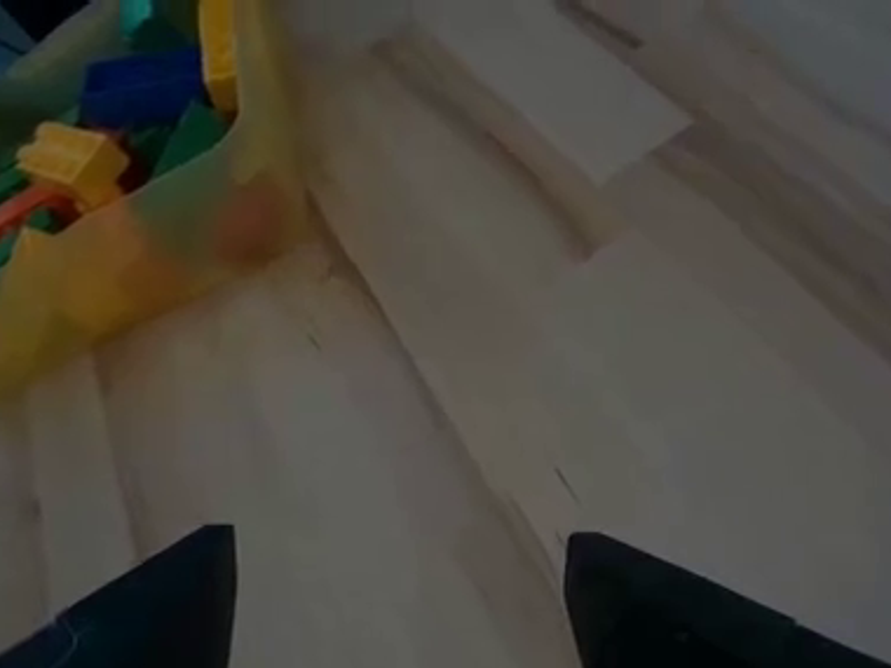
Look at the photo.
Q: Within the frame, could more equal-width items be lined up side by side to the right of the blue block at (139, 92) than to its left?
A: Yes
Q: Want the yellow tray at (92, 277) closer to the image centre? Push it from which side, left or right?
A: Left
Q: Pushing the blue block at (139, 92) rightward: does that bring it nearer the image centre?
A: Yes
